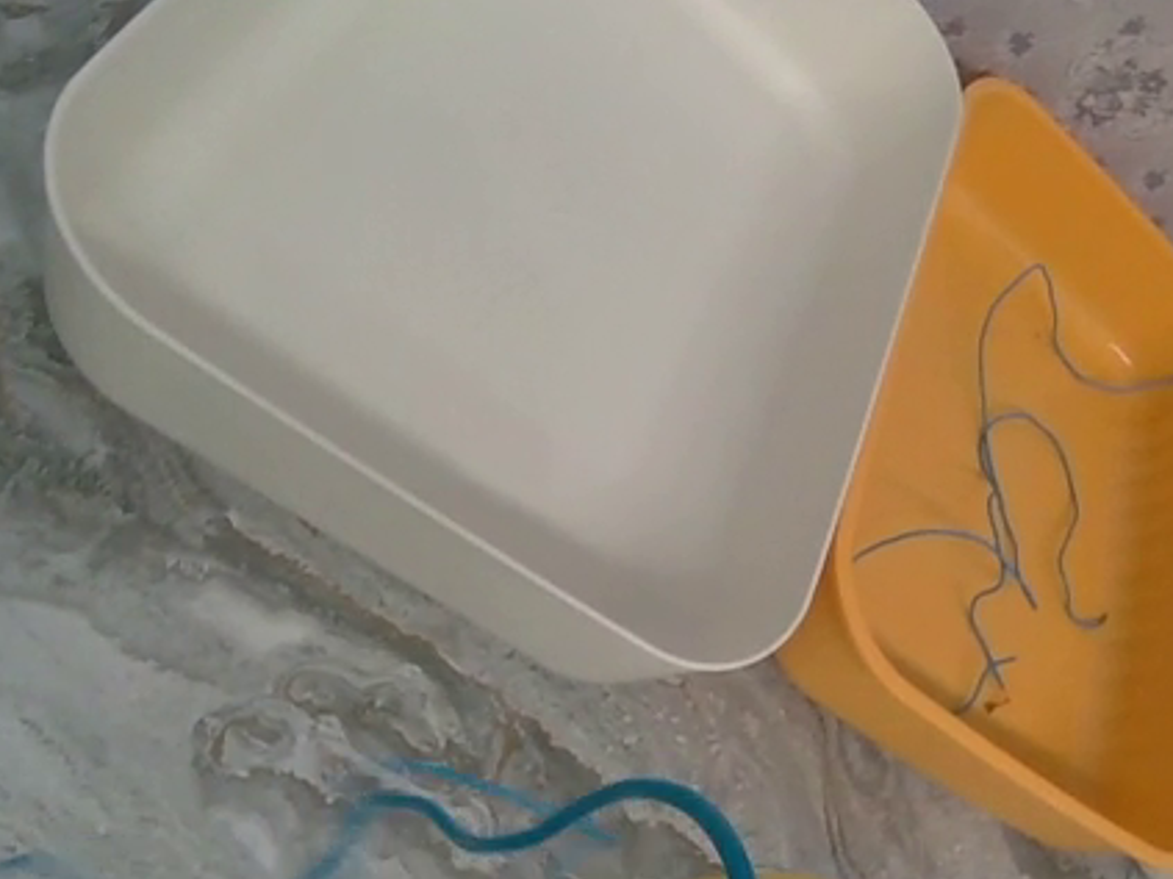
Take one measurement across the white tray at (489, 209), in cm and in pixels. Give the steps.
Real size ≈ 28.6 cm
Edge pixels: (77, 77), (888, 337)
Apparent size = √((888 - 77)² + (337 - 77)²) = 852 px
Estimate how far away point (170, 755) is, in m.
0.308
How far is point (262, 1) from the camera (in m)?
0.358
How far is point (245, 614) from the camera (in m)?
0.331
